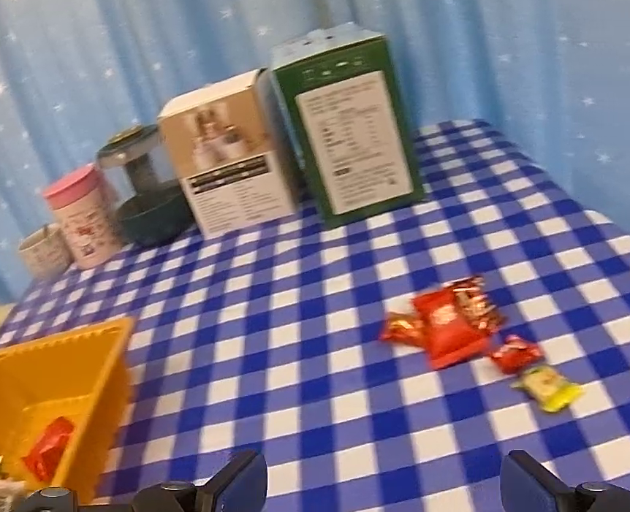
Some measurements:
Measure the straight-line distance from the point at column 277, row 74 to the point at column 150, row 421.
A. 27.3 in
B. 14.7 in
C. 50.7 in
B

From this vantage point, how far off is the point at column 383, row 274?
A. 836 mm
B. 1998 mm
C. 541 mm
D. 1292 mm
C

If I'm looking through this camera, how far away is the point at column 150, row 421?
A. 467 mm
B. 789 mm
A

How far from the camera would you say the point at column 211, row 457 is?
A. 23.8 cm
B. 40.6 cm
B

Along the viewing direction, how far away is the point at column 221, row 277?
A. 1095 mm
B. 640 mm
B

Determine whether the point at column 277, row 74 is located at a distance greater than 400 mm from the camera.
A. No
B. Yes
B

